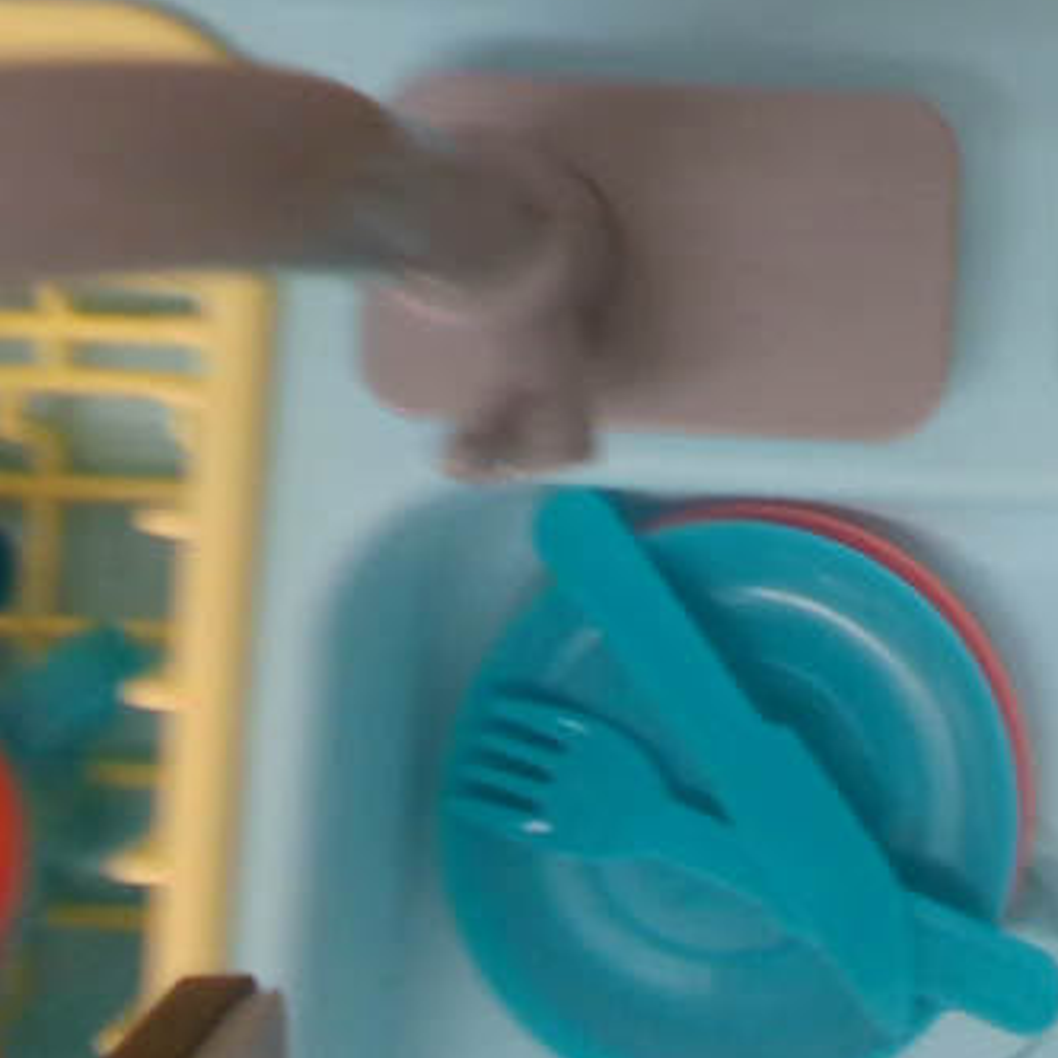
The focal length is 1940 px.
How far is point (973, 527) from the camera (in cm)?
34.0
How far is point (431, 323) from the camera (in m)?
0.231
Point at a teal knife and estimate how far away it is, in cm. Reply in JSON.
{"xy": [836, 890], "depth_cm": 32.4}
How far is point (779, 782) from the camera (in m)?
0.326
